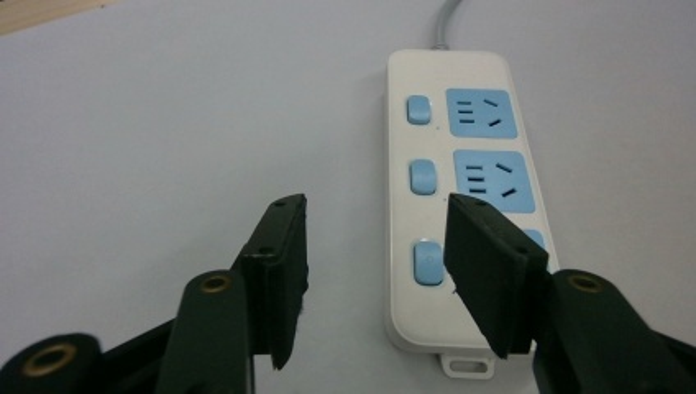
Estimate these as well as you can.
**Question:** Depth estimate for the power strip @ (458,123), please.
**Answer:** Its depth is about 7.3 in.

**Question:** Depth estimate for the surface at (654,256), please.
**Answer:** Its depth is about 7.1 in.

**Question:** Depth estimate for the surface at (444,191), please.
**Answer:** Its depth is about 6.5 in.

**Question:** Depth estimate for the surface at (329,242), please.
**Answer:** Its depth is about 7.3 in.

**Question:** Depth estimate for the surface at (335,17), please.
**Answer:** Its depth is about 11.0 in.

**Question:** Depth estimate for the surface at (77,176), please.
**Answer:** Its depth is about 8.1 in.

